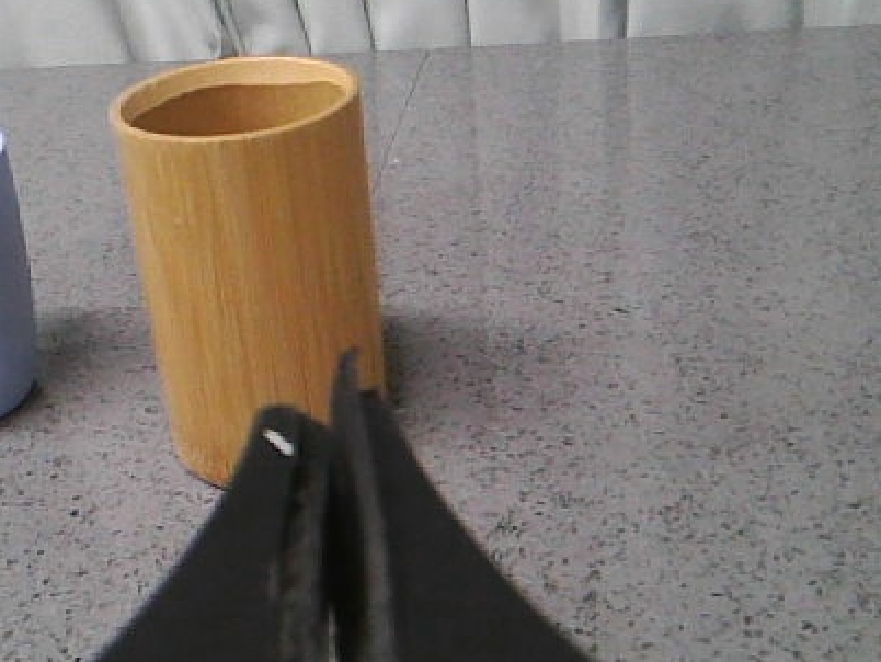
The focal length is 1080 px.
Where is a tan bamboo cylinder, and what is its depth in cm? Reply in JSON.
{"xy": [246, 169], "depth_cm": 31.8}
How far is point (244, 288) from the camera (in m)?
0.333
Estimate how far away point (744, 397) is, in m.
0.383
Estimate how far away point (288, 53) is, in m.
0.816
